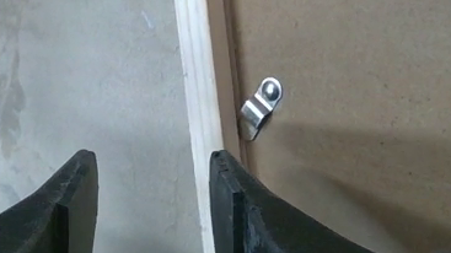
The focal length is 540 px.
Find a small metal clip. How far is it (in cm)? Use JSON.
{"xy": [262, 103], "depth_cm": 17.0}
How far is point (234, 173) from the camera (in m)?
0.12
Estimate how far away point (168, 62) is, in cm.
20.6
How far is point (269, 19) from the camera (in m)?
0.16
